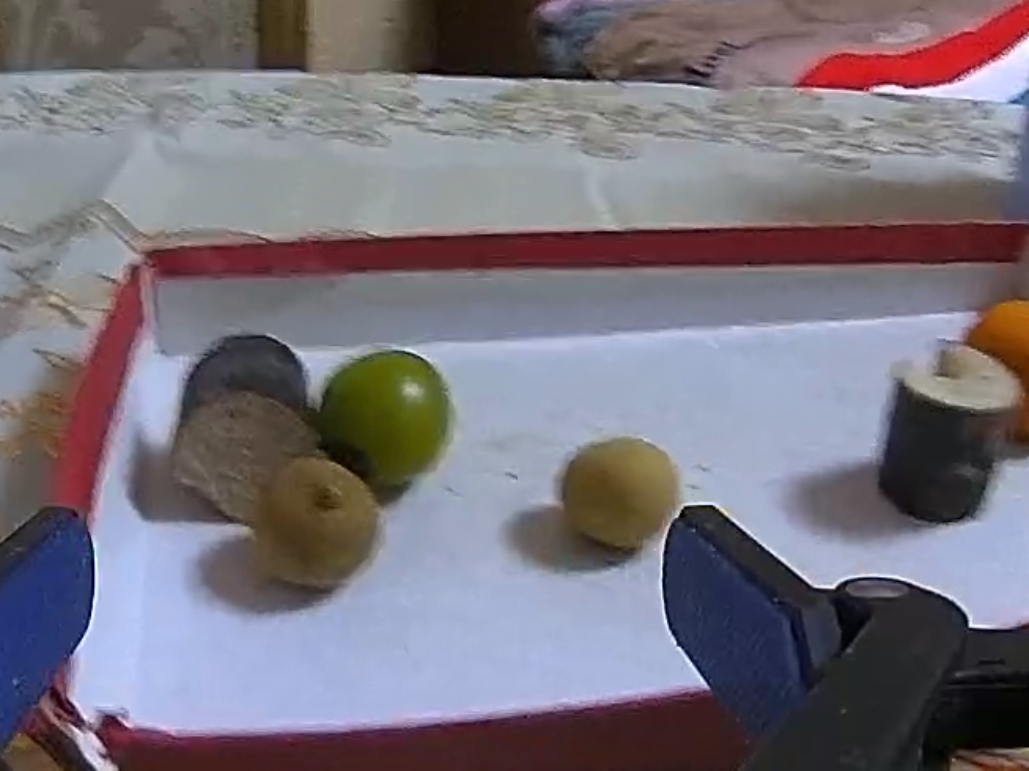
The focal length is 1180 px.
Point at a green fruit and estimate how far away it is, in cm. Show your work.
Position in the image: (387, 408)
Edges: (333, 374), (441, 453)
Apparent span = sqrt((441 - 333)^2 + (453 - 374)^2) = 134 px
True span: about 3.2 cm
Distance from the camera = focal length * true span / apparent span = 1180 * 3.2 / 134 = 28.2 cm
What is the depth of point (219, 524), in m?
0.27
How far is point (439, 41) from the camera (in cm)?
136.3
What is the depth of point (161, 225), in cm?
45.5
